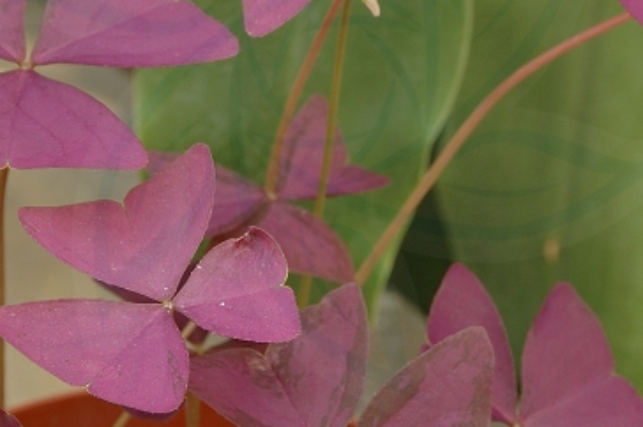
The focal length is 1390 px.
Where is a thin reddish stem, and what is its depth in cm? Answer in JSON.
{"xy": [465, 136], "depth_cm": 27.9}
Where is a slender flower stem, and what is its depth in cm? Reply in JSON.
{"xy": [329, 134], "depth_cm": 26.1}
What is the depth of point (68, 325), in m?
0.22
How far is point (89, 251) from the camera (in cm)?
22.7
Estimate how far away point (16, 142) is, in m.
0.23
